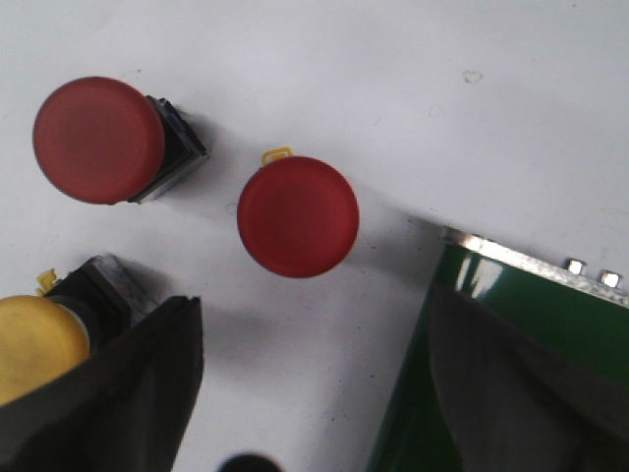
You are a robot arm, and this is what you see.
### Checking: how far is the point at (199, 92) from my camera right now?
22.1 cm

### How far apart, point to point, are the point at (199, 92) and the point at (541, 100)?
16.0 cm

### please estimate depth for the point at (172, 72)
22.0 cm

### Tell me if the point at (58, 134) is beyond 30 cm from the camera. True or false?
False

### Tell me the distance between the camera and the point at (174, 151).
18.3 cm

### The point at (177, 147) vs the point at (541, 100): is the first one farther from the camera? True or false?
False

### Compute the depth of the point at (91, 244) in camera coordinates.
22.2 cm

